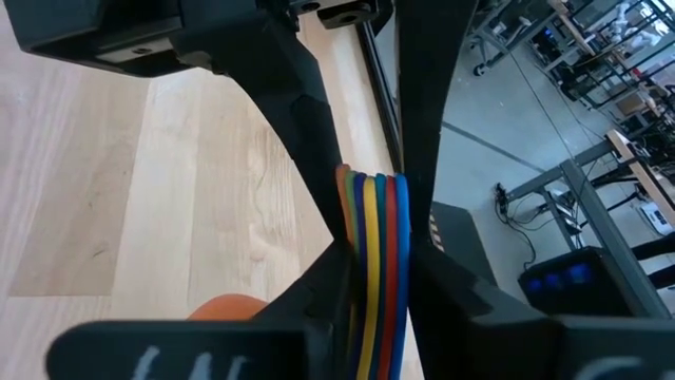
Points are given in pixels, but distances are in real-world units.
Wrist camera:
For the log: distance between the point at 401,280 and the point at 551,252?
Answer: 299 centimetres
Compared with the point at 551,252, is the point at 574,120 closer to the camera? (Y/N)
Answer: N
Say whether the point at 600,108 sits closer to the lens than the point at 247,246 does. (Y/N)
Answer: N
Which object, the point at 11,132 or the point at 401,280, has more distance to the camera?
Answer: The point at 11,132
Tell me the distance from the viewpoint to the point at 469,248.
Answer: 202 centimetres
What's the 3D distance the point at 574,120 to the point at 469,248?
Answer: 372 centimetres
